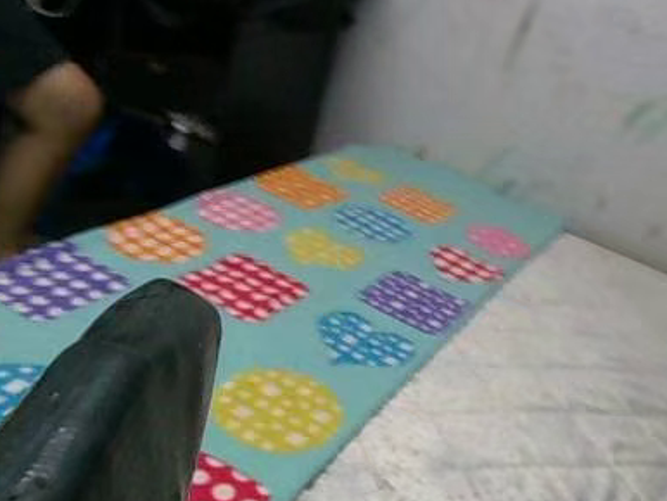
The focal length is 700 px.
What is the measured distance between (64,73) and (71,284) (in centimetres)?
53.8

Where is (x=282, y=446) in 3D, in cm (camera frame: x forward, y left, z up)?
(68.0, 4.9, -19.2)

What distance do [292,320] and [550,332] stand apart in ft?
1.301

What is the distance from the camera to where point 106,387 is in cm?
6.9

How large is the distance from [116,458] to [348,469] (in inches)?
25.05

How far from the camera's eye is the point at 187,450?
3.54 inches

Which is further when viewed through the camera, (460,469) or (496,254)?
(496,254)

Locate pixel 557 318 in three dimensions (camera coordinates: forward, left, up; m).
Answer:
(1.065, -0.348, -0.107)

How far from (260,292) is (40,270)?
26.0 centimetres

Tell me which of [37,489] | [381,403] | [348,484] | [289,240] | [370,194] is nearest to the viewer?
[37,489]

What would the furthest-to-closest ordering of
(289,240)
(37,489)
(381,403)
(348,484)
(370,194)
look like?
(370,194) > (289,240) > (381,403) > (348,484) > (37,489)

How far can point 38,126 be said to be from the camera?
1.264 meters

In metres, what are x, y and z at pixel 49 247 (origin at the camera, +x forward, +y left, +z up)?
(0.905, 0.350, 0.001)

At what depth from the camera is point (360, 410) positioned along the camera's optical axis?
0.756 metres

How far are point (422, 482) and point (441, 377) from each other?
0.640 feet

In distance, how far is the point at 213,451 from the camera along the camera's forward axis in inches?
25.73

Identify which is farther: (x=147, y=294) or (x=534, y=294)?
(x=534, y=294)

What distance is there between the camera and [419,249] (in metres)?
1.157

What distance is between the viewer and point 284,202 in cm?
119.3

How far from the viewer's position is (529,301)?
1.092 metres

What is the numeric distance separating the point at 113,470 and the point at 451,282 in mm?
1039

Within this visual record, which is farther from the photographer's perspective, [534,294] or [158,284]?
[534,294]

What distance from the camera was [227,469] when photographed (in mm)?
637
